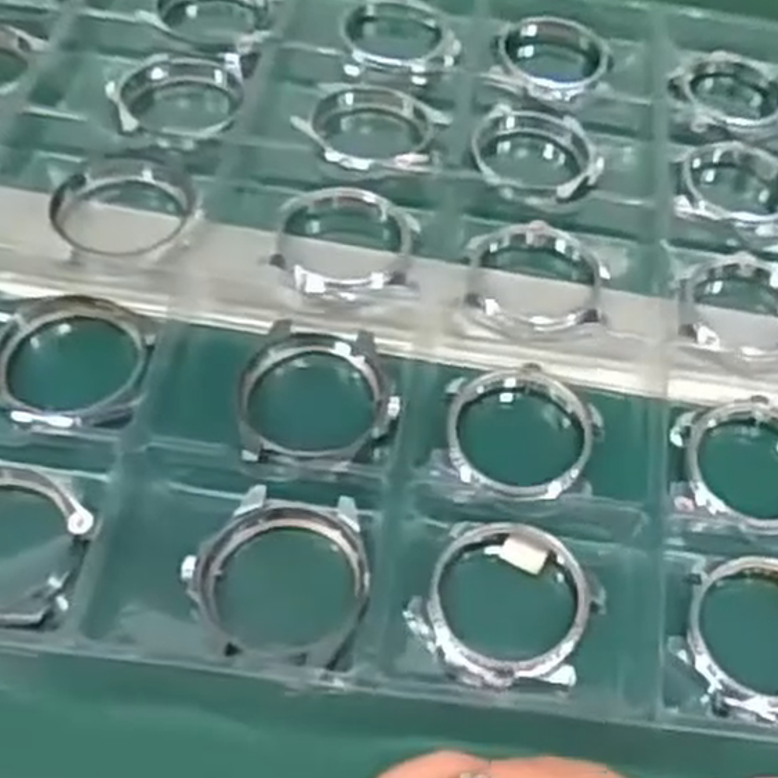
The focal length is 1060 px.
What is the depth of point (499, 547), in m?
0.28
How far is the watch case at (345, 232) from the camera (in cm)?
34.3
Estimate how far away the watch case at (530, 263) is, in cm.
34.7
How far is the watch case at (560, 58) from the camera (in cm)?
41.6
